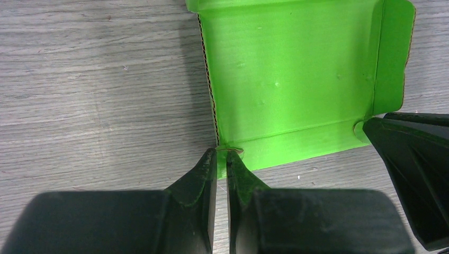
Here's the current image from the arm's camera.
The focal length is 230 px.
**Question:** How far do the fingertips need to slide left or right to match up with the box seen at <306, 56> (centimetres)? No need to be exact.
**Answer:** 5 centimetres right

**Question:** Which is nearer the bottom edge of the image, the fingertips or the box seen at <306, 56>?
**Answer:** the fingertips

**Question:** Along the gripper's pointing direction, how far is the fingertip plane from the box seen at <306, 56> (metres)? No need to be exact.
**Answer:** 0.04 metres

